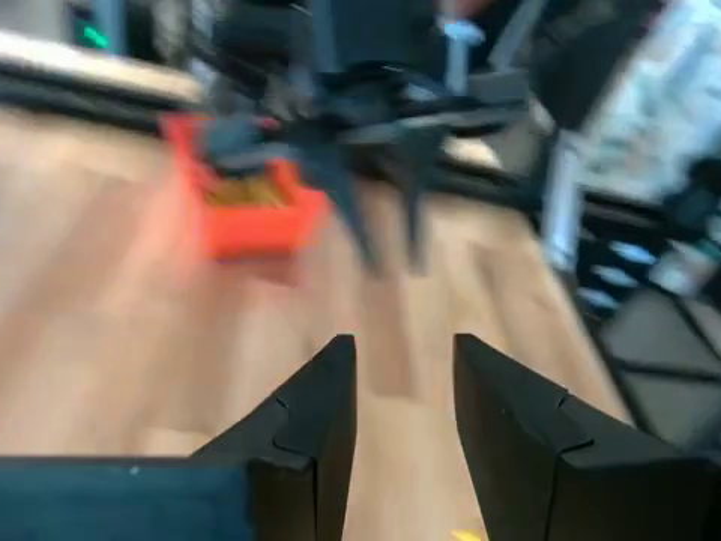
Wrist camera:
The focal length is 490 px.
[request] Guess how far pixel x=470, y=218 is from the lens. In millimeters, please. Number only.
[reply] 578
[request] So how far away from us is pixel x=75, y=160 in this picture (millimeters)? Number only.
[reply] 473
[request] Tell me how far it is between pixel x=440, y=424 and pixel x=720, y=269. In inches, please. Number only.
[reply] 92.9
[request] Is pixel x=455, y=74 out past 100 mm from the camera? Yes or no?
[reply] yes
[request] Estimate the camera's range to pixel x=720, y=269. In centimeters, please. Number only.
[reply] 213.2
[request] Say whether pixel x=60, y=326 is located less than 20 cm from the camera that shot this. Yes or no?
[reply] no
